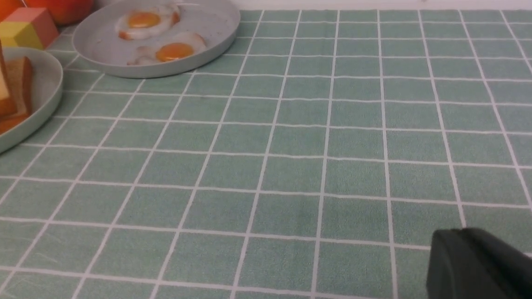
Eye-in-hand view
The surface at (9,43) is 0.030 m above the work surface.
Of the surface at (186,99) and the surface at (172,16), the surface at (186,99) is lower.
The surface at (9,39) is 0.036 m above the work surface.
